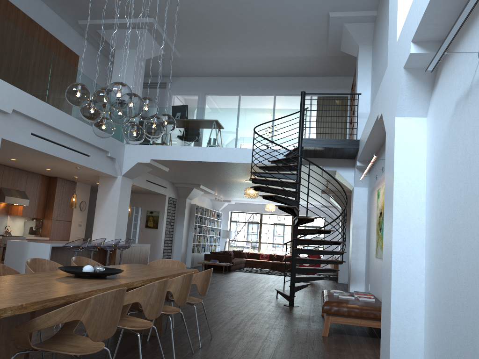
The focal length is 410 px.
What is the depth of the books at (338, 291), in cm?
685.1
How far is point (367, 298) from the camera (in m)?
6.165
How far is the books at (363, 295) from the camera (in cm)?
650.5
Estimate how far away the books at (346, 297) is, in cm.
626.3
